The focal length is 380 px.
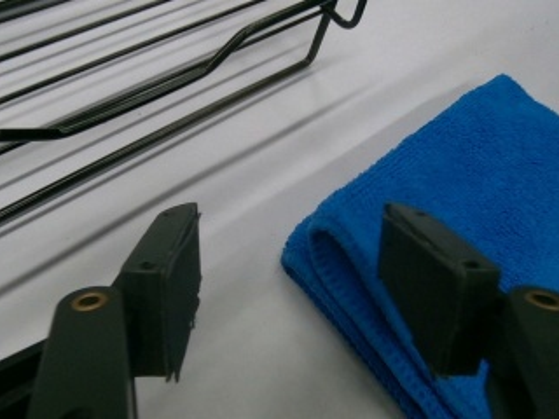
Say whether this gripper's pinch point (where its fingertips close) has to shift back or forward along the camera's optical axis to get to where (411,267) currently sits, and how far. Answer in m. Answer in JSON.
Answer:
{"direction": "back", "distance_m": 0.028}

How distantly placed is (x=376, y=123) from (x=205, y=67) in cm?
8.6

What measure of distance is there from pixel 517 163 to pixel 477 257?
12.0 centimetres

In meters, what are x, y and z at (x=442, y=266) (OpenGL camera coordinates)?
(0.031, -0.011, -0.075)

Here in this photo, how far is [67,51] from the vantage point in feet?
0.567

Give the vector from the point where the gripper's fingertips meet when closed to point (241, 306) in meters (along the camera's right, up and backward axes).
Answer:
(-0.014, -0.027, -0.021)

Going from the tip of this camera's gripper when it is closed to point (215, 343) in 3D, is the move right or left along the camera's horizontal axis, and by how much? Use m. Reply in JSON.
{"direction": "left", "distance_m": 0.022}

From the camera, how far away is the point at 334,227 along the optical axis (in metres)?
0.107

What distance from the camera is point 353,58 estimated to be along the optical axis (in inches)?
8.00

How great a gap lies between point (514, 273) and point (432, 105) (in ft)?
0.303

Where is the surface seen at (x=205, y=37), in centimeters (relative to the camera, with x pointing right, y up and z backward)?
(-3.8, 8.8, -19.2)

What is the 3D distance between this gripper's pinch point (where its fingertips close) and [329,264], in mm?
20

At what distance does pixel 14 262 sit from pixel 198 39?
0.134 meters

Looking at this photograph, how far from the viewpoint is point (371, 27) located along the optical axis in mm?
218

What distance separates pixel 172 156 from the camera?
0.157 m

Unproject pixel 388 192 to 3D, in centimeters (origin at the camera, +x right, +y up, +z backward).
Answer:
(3.6, 0.5, -12.8)

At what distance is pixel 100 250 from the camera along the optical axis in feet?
0.439

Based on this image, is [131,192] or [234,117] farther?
[234,117]

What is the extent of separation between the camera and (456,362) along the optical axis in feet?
0.243

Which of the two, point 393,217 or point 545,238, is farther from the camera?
point 545,238

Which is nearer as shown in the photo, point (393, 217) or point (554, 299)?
point (554, 299)

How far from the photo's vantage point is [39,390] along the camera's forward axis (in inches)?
1.83

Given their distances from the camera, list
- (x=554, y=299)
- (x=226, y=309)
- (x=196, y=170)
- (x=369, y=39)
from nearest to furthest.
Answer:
(x=554, y=299) → (x=226, y=309) → (x=196, y=170) → (x=369, y=39)

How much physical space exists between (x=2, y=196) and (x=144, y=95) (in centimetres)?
7.1

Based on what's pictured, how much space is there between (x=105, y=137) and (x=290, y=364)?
4.59 inches

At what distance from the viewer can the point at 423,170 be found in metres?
0.152

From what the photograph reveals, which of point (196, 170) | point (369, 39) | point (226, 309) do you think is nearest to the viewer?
point (226, 309)
